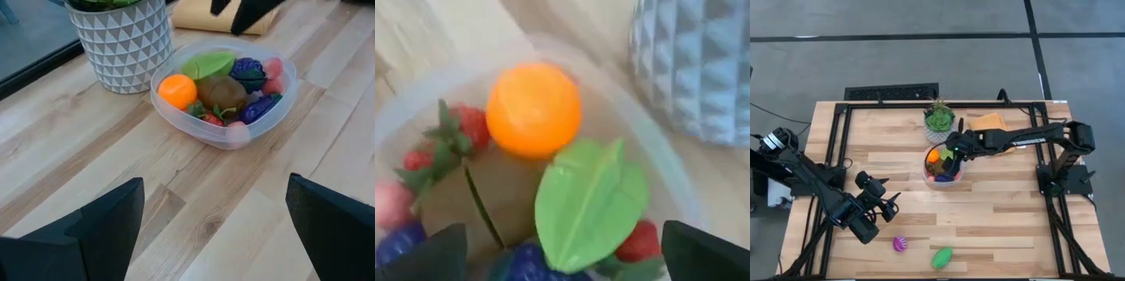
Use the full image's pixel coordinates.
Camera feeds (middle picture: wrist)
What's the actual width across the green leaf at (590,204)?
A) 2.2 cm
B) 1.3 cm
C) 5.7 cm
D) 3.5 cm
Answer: C)
